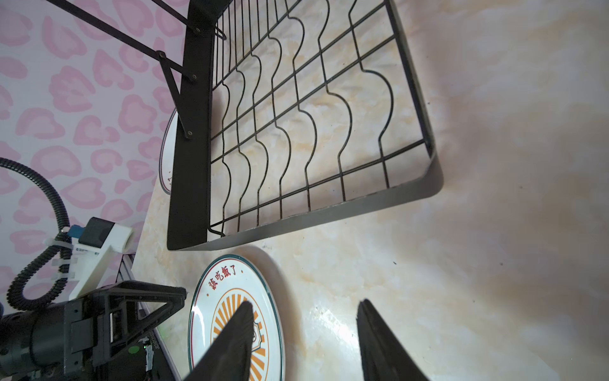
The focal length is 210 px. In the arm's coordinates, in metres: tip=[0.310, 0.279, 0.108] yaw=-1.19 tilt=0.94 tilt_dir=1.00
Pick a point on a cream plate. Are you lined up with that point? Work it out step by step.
Cream plate: at (231, 282)
Going straight down, the gripper lands at: (380, 285)
Error right in the picture: about -0.199 m
Error up in the picture: about -0.015 m
Picture right, in the arm's axes = (cos(yaw), sin(yaw)) = (cos(-1.19), sin(-1.19)) = (0.372, -0.928)
Picture up, in the arm's axes = (-sin(yaw), cos(yaw)) = (0.928, 0.372)
Move = error right * picture right + error up * picture up = -0.199 * (0.372, -0.928) + (-0.015) * (0.928, 0.372) = (-0.088, 0.179) m
New position = tip + move = (0.310, 0.279) + (-0.088, 0.179) = (0.222, 0.458) m
Distance to move = sqrt((-0.088)^2 + 0.179^2) = 0.199 m
Lined up (within 0.02 m)? 0.199 >= 0.02, so no
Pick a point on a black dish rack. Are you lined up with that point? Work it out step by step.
Black dish rack: at (208, 69)
Going straight down, the gripper lands at: (380, 285)
Error right in the picture: about -0.252 m
Error up in the picture: about 0.301 m
Picture right, in the arm's axes = (cos(yaw), sin(yaw)) = (cos(-1.19), sin(-1.19)) = (0.372, -0.928)
Picture up, in the arm's axes = (-sin(yaw), cos(yaw)) = (0.928, 0.372)
Move = error right * picture right + error up * picture up = -0.252 * (0.372, -0.928) + 0.301 * (0.928, 0.372) = (0.186, 0.346) m
New position = tip + move = (0.310, 0.279) + (0.186, 0.346) = (0.496, 0.625) m
Distance to move = sqrt(0.186^2 + 0.346^2) = 0.393 m
Lined up (within 0.02 m)? 0.393 >= 0.02, so no
